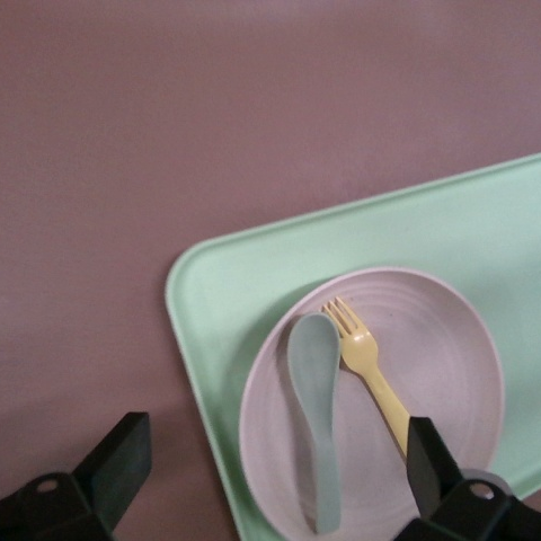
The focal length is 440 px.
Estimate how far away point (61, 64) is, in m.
0.244
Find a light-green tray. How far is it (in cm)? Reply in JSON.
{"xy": [517, 233], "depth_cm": 34.9}
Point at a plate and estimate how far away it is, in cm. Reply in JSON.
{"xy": [436, 352], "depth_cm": 30.9}
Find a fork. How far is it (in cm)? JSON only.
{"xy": [360, 348], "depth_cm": 28.1}
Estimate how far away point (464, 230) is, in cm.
33.2
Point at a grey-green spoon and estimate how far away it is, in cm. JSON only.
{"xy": [315, 343], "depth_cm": 26.7}
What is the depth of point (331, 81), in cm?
29.8
